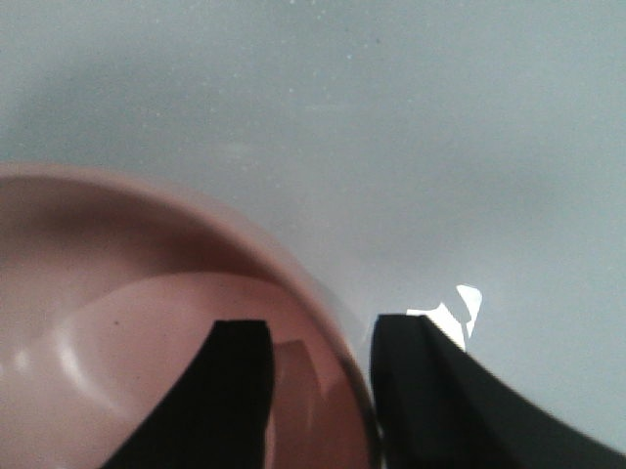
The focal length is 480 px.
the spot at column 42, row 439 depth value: 146 mm
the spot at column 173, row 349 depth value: 152 mm
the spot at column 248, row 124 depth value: 159 mm
